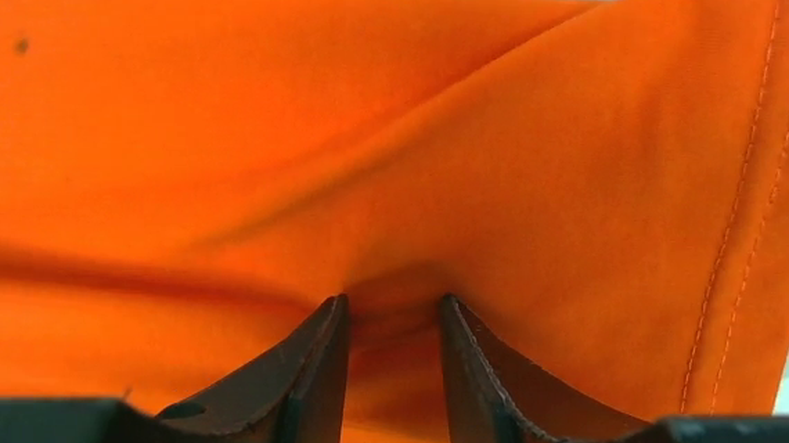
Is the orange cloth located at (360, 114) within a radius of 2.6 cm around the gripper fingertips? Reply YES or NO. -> NO
